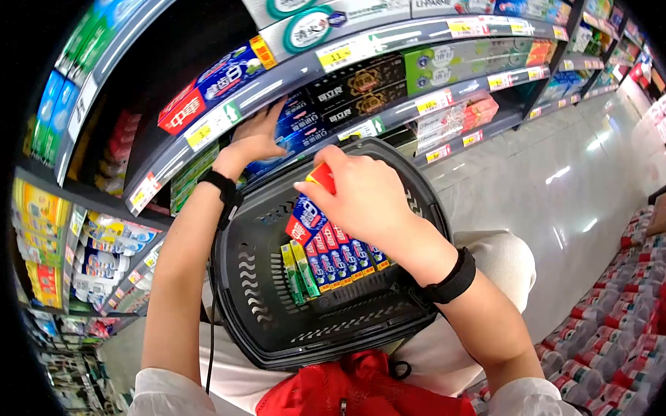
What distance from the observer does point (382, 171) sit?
21.1cm

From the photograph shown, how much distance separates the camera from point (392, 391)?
24.7 cm

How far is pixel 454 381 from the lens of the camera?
232mm

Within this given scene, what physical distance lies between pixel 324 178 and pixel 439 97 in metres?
0.383

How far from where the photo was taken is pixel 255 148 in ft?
1.106

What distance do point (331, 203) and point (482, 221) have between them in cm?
67.9

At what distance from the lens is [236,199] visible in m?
0.344

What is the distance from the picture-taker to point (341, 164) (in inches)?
8.23

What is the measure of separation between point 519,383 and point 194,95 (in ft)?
1.688

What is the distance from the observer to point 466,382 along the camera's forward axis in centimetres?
23.0

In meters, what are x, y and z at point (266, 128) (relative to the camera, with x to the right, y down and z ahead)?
(-0.117, -0.139, 0.363)

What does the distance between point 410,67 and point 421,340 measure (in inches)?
18.97

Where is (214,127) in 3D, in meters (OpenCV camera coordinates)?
(-0.178, -0.122, 0.287)

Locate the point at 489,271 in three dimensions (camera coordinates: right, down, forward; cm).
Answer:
(18.7, 7.4, 21.6)

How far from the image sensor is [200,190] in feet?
0.852

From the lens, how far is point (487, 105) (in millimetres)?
555
